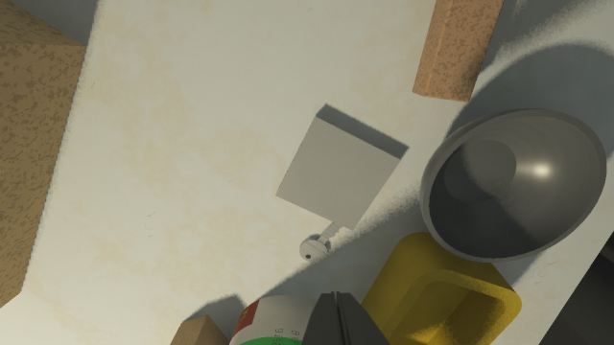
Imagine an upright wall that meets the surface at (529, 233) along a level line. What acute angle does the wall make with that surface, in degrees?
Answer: around 19°
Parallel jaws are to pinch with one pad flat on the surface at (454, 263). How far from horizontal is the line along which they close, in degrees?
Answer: around 0°
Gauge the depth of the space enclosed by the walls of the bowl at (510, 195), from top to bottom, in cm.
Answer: around 3.0cm
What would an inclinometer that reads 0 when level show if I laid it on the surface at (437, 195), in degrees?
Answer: around 40°
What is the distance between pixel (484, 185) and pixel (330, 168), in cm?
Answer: around 10.0cm
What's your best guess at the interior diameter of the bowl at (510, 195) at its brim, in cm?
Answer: around 8.3cm
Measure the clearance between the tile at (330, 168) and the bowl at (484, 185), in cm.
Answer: around 1.5cm
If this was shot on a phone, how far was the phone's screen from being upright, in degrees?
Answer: around 67°
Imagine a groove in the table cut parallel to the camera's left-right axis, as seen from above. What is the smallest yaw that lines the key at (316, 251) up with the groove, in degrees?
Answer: around 61°
